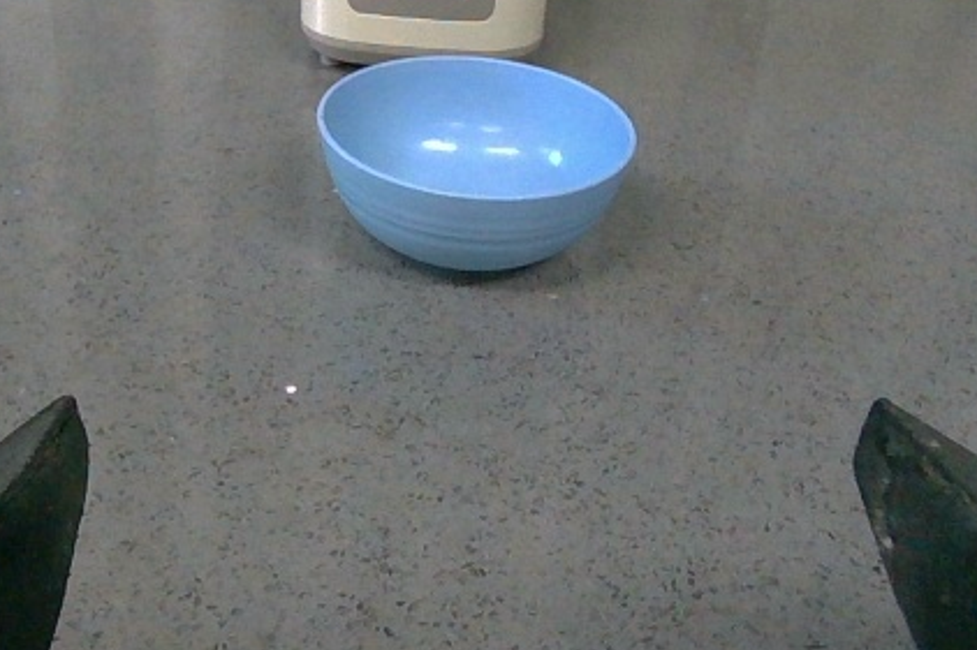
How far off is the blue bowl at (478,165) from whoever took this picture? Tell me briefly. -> The depth is 44.7 cm.
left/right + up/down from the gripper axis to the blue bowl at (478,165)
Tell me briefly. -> Go 4.1 cm to the right and 12.4 cm down.
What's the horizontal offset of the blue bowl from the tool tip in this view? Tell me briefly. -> Around 4.1 cm to the right.
